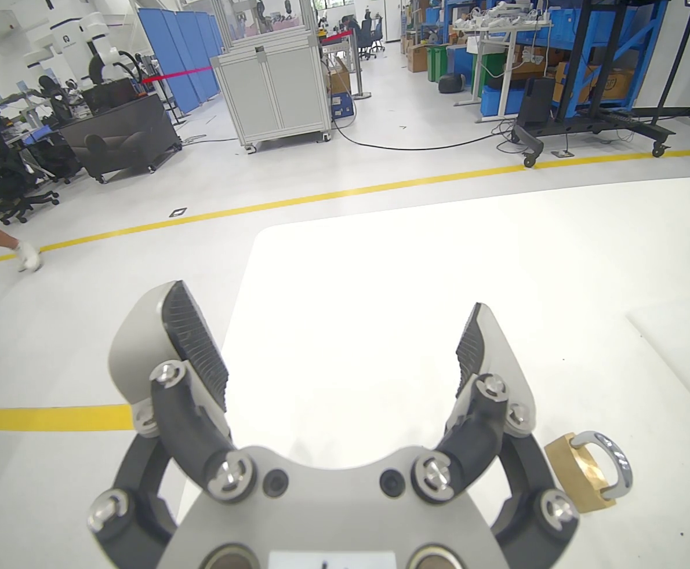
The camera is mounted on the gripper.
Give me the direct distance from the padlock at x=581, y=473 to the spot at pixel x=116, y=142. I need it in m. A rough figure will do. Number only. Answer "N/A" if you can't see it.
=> 3.9
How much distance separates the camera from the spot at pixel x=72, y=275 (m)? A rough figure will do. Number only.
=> 1.7
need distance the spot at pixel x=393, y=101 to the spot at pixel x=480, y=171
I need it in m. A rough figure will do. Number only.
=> 2.5
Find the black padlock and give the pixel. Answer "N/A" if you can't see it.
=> N/A
